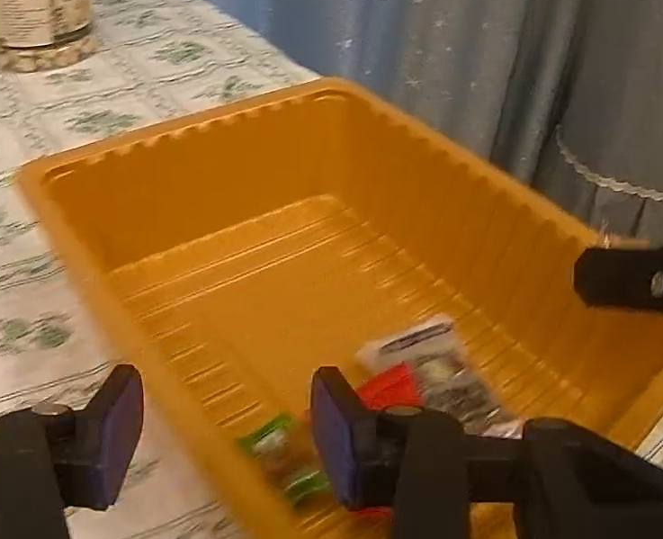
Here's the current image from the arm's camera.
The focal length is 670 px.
<question>Point (308, 124) further away than point (579, 106)? Return a boolean.</question>
<answer>False</answer>
<question>Is point (567, 40) more in the foreground than point (142, 256)? Return a boolean.</question>
<answer>False</answer>
<question>Pick the farther one: point (616, 114) or point (321, 165).</question>
<answer>Point (616, 114)</answer>
